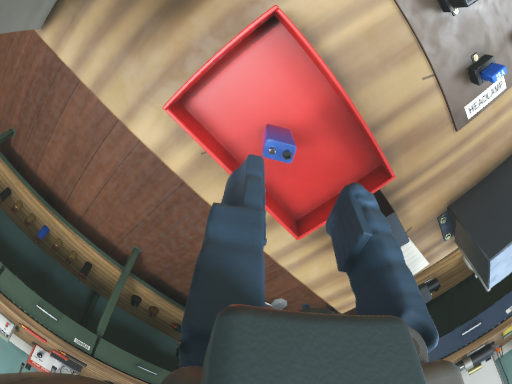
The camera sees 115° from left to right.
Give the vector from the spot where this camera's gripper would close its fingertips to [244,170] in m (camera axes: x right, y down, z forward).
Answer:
(-0.007, -0.004, -0.023)

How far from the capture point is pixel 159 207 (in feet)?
4.357

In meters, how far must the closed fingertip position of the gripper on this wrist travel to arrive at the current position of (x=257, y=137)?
0.112

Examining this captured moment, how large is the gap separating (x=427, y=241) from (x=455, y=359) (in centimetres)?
111.7

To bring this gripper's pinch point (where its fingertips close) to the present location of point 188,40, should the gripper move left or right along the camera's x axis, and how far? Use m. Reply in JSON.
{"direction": "left", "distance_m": 0.065}

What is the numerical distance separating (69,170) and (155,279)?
96.1 cm

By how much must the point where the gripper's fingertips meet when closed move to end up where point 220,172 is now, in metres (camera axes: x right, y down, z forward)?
(-0.041, -0.015, 0.128)

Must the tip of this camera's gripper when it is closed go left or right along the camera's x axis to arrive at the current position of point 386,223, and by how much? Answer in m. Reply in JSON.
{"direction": "right", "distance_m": 0.064}

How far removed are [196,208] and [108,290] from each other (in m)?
0.961

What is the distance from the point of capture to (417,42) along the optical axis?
191 millimetres

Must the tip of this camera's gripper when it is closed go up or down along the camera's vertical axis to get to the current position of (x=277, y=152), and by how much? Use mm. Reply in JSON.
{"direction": "up", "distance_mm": 27}

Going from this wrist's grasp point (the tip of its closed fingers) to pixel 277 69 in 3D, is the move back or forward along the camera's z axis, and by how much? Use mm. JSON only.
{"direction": "forward", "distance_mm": 65}

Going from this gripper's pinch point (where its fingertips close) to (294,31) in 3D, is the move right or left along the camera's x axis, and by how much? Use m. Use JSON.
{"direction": "right", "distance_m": 0.028}

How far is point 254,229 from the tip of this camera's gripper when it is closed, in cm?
6.8

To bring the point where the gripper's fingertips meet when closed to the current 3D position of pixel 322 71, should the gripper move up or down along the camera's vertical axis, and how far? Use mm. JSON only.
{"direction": "up", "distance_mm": 100}

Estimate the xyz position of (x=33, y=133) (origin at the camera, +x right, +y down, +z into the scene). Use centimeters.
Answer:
(-131.5, -34.6, 107.8)

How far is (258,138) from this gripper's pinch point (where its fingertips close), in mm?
112

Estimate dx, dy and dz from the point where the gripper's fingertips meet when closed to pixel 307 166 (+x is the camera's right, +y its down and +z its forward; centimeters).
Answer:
(5.3, -2.1, 11.7)

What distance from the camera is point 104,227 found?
1430 mm

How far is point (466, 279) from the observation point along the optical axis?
4.746 ft
